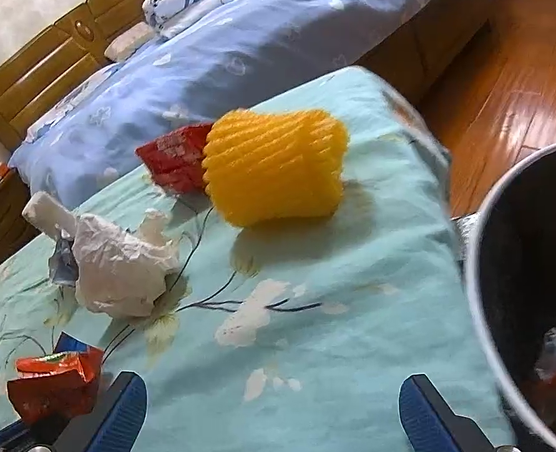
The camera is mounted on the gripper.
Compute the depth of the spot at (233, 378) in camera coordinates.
0.163 metres.
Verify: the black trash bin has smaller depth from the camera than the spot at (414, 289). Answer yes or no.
No.
